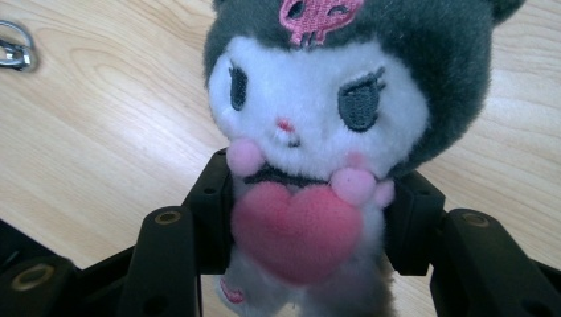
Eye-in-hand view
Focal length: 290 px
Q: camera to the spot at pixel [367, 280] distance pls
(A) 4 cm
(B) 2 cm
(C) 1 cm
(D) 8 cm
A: D
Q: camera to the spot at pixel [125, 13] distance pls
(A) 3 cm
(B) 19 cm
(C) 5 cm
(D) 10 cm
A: B
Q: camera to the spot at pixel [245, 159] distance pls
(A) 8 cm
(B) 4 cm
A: A
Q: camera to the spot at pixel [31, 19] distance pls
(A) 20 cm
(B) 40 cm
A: A
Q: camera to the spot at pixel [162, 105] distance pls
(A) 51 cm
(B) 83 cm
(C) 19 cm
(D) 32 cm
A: C
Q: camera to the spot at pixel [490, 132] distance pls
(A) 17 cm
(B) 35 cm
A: A
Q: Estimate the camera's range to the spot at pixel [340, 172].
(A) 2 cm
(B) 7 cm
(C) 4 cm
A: B
